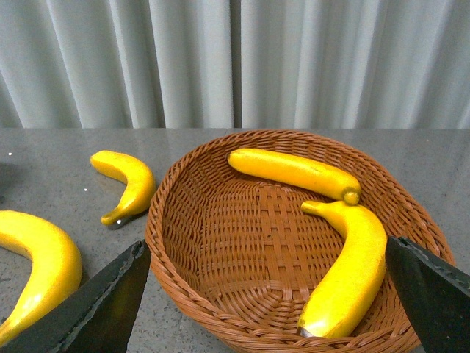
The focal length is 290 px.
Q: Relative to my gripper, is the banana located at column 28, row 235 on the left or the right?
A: left
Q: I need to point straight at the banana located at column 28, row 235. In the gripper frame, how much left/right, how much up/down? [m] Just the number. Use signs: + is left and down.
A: (+0.218, +0.126)
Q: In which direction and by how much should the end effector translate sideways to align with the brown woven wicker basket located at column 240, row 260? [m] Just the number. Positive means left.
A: +0.003
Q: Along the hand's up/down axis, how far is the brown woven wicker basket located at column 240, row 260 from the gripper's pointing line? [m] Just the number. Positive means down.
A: +0.145
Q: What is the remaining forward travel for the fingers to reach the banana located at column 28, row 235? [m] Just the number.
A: 0.149
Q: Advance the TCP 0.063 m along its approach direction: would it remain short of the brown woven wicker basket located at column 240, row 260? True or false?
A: true
